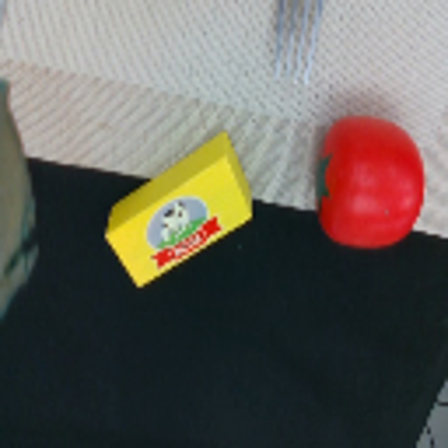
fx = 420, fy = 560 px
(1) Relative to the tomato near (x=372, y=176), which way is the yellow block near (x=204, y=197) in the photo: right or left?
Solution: Left.
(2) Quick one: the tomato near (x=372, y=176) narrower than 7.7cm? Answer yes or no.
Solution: Yes.
